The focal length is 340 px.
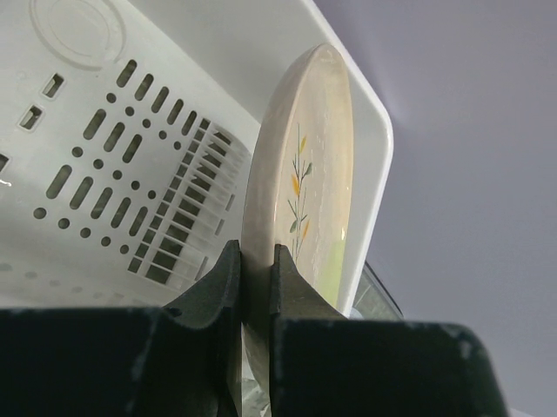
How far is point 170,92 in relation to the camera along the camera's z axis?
33.8 centimetres

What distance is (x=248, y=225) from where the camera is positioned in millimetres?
120

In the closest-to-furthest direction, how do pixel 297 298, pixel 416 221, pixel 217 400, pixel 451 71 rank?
pixel 217 400
pixel 297 298
pixel 451 71
pixel 416 221

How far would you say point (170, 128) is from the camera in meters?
0.34

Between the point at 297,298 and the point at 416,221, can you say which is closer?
the point at 297,298

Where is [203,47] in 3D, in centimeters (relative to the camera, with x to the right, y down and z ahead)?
(-7.3, -16.2, 33.5)

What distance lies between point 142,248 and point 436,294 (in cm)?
53.3

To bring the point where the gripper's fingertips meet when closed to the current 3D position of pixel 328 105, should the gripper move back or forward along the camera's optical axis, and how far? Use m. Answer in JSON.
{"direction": "forward", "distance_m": 0.068}

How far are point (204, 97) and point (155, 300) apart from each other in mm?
216

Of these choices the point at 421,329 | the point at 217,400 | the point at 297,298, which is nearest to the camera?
the point at 421,329

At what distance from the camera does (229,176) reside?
388 millimetres

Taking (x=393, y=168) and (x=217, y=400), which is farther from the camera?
(x=393, y=168)

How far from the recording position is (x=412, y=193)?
446 mm

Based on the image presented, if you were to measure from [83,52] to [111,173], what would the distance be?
0.336 feet

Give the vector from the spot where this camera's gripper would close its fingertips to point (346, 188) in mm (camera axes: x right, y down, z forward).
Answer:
(59, -35, 109)

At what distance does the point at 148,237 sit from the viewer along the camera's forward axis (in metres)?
0.32

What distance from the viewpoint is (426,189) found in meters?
0.43

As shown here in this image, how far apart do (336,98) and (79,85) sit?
0.21 metres

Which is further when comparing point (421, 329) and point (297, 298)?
point (297, 298)

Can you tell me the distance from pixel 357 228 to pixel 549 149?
0.617ft

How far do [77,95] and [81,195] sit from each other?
0.08m

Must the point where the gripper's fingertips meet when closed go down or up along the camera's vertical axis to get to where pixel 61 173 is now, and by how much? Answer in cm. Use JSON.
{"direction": "up", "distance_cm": 4.8}

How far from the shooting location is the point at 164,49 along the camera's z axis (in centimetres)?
33.2

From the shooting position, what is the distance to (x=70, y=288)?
298 millimetres

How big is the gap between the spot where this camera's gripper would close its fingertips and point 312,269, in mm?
94

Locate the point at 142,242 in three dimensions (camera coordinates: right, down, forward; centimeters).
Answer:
(-12.7, 3.0, 31.9)

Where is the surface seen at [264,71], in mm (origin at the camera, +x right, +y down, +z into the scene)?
(-13, -142, 345)
